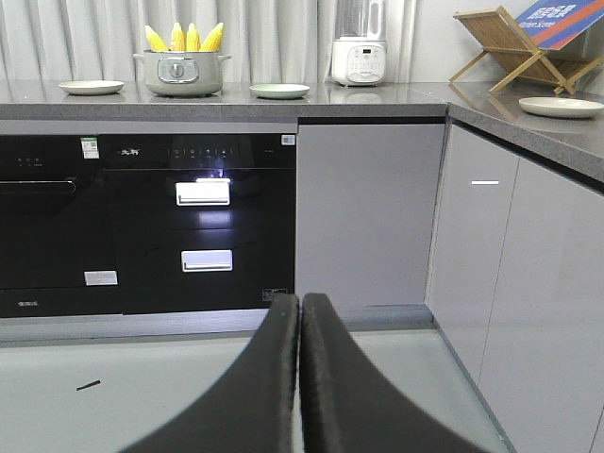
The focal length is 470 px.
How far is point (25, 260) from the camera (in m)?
1.522
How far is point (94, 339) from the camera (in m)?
1.667
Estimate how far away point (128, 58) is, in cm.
193.0
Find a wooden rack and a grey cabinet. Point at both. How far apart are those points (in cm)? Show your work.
Wooden rack: pixel (510, 47), depth ≈ 169.3 cm
Grey cabinet: pixel (369, 218), depth ≈ 156.8 cm
Offset in the image plane ≈ 79.9 cm
Depth offset = 169.3 − 156.8 = 12.5 cm
Distance = √(offset in the image plane² + depth offset²) = √(79.9² + 12.5²) = 80.9 cm
